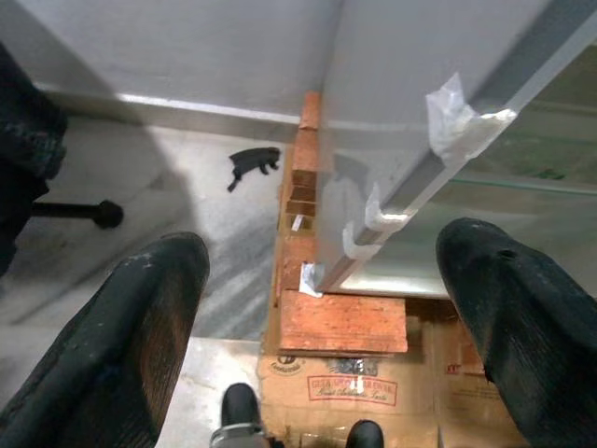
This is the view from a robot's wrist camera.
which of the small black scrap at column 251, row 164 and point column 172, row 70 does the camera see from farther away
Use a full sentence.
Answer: Of the small black scrap at column 251, row 164 and point column 172, row 70, the one sitting further away is the small black scrap at column 251, row 164.
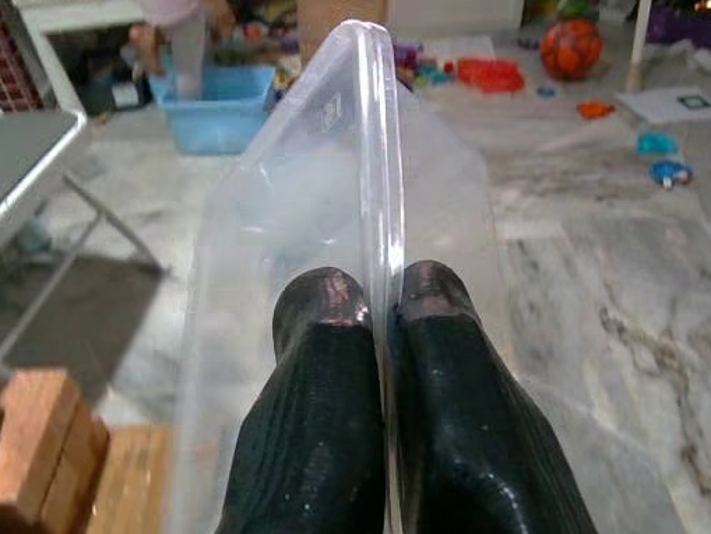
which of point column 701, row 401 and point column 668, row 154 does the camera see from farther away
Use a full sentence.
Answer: Of point column 701, row 401 and point column 668, row 154, the one sitting further away is point column 668, row 154.
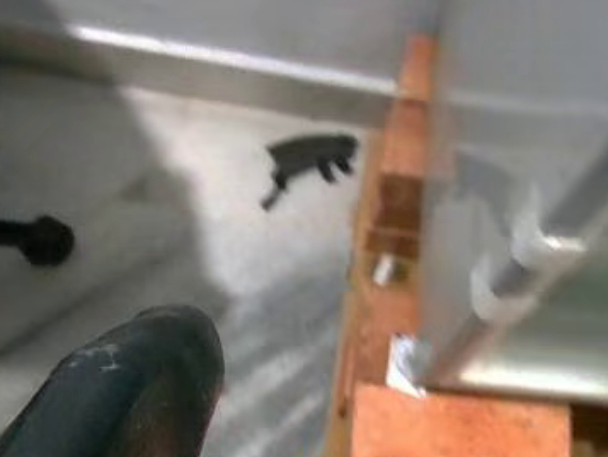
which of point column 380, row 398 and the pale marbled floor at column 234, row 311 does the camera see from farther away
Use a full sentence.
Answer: Of point column 380, row 398 and the pale marbled floor at column 234, row 311, the one sitting further away is the pale marbled floor at column 234, row 311.
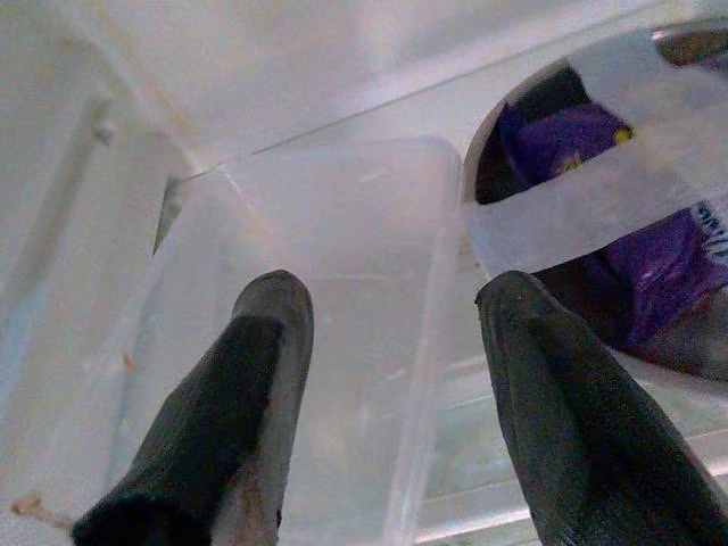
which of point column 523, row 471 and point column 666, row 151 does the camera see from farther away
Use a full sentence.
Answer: Of point column 523, row 471 and point column 666, row 151, the one sitting further away is point column 666, row 151.
